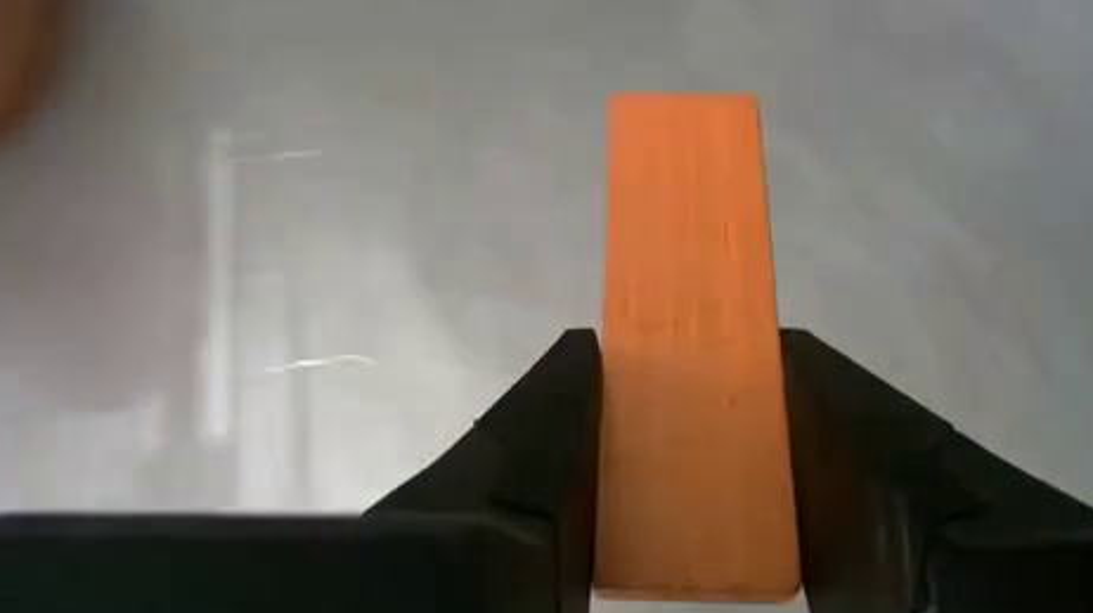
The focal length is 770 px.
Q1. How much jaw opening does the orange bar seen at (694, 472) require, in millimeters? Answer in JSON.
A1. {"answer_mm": 23}

